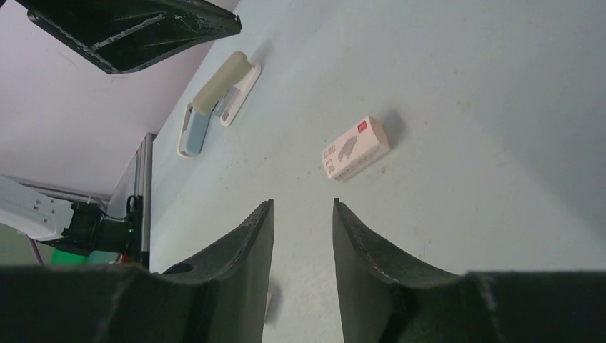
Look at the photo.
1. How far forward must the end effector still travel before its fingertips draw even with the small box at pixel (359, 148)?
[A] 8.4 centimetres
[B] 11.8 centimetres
A
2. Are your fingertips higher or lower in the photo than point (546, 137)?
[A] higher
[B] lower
B
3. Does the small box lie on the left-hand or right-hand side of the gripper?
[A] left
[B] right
B
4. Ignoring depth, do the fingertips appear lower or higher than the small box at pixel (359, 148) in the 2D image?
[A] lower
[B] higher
A
